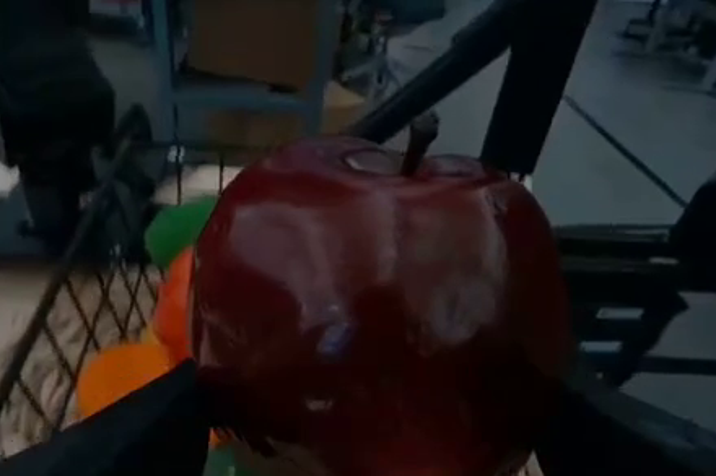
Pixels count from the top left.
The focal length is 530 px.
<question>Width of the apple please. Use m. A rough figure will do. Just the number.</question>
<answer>0.07</answer>
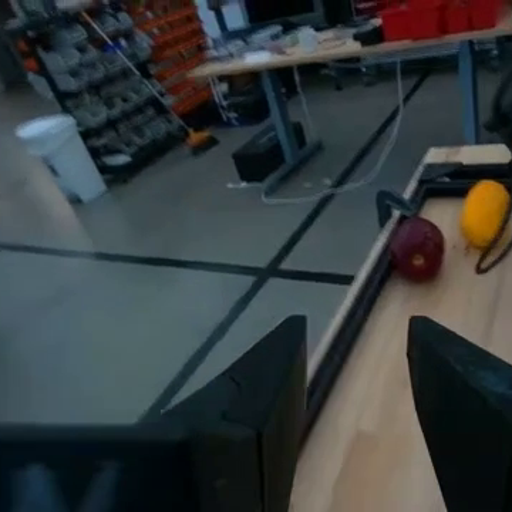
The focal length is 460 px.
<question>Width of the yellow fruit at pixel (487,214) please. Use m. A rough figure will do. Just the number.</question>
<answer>0.05</answer>
